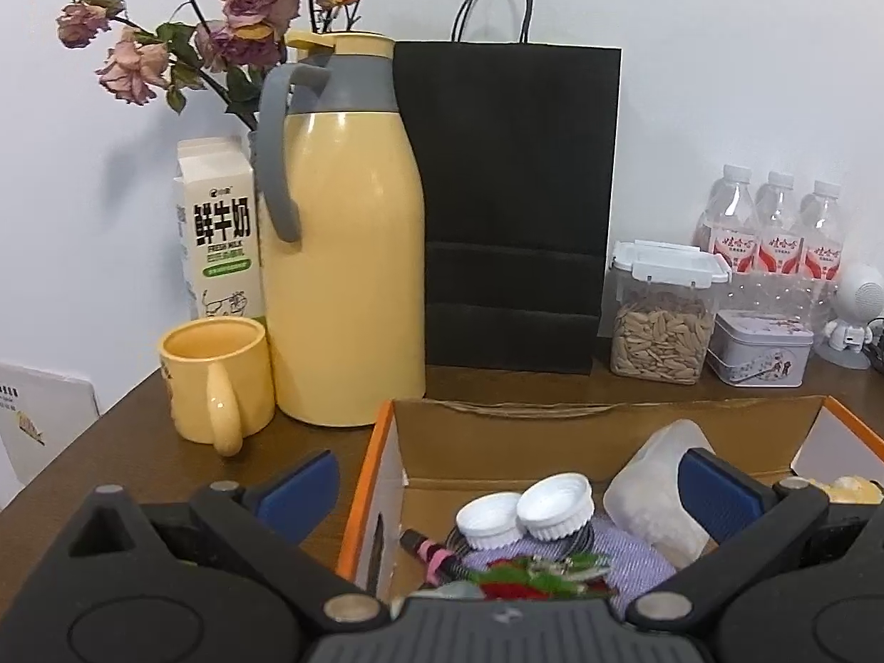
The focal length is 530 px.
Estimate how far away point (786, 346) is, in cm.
51.9
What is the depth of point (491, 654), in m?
0.052
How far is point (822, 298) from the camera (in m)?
0.590
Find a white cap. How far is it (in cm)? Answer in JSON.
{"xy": [554, 506], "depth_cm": 26.3}
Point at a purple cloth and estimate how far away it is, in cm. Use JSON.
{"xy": [638, 567], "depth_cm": 24.3}
